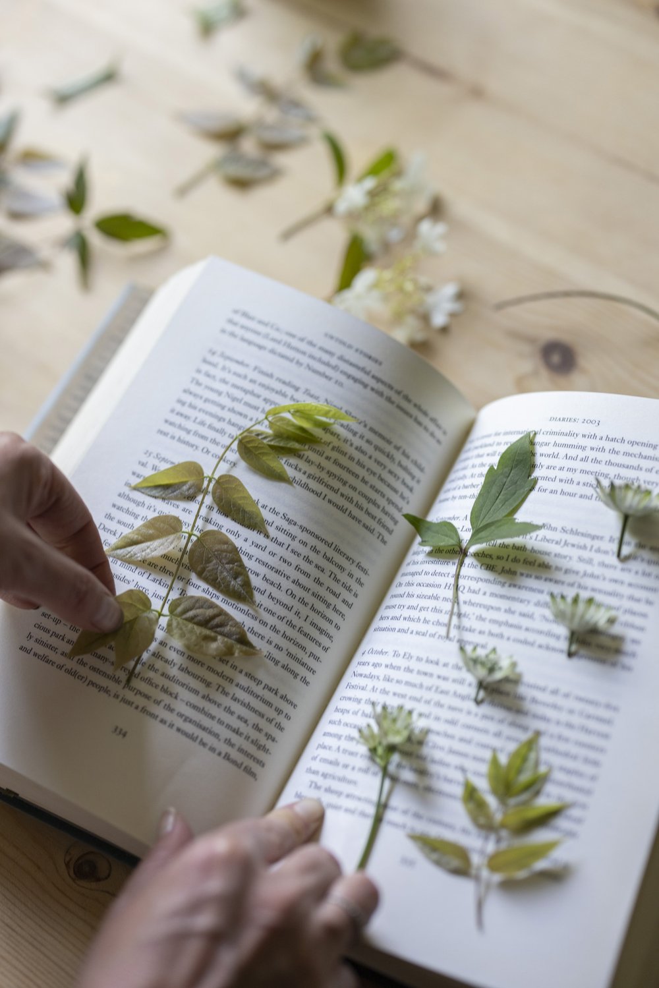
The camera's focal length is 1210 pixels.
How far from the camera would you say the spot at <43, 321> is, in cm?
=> 71.4 cm
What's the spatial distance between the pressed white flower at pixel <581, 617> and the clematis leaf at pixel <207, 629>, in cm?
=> 16.5 cm
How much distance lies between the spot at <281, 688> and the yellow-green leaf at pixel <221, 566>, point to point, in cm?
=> 6.2 cm
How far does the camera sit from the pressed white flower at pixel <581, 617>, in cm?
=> 51.1 cm
